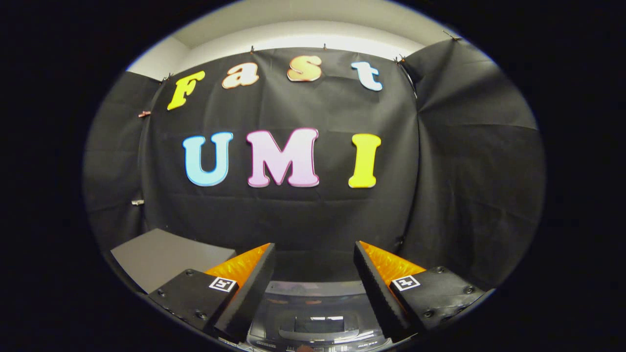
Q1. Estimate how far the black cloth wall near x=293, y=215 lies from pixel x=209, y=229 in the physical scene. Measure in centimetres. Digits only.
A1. 55.2

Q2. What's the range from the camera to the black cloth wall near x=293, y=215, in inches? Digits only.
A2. 29.9

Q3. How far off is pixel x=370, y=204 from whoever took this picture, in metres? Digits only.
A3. 0.777

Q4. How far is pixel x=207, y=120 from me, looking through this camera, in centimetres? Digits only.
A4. 64.8

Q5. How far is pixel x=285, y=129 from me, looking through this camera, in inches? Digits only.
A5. 27.5

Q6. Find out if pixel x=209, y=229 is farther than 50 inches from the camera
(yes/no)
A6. No

